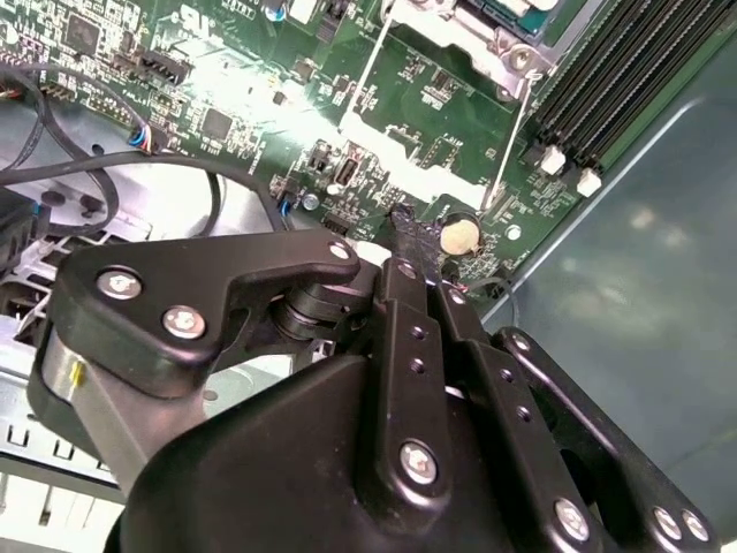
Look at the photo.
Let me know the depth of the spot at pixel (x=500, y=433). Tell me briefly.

Looks like 0.078 m.

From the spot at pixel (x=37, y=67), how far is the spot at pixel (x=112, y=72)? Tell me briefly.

Roughly 0.030 m in a straight line.

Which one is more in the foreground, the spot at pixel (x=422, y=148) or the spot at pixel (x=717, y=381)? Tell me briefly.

The spot at pixel (x=717, y=381).

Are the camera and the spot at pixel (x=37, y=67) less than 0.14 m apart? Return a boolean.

False

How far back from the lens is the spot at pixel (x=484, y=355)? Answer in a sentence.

It's 0.097 m away.

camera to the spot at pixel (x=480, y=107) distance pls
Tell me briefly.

0.193 m, roughly.

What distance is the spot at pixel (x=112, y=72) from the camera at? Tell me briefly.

Roughly 0.187 m.

